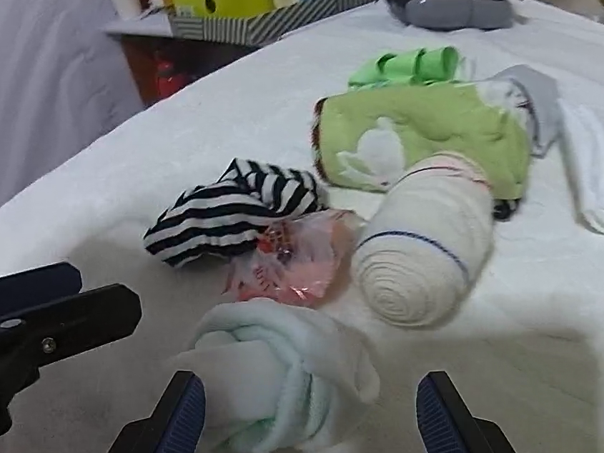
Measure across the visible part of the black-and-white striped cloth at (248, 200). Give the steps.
True size: about 8.7 cm
Endpoints: (153, 254), (303, 170)
Size in the image = sqrt((303 - 153)^2 + (254 - 170)^2) = 172 px
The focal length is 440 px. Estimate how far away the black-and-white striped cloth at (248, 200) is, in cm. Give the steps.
Depth = focal length * true size / size in the image = 440 * 8.7 / 172 = 22.3 cm
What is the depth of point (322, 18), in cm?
52.6
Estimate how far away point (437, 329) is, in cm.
17.6
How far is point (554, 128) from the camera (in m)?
0.228
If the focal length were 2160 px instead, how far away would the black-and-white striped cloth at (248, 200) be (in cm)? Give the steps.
Depth = focal length * true size / size in the image = 2160 * 8.7 / 172 = 109.3 cm
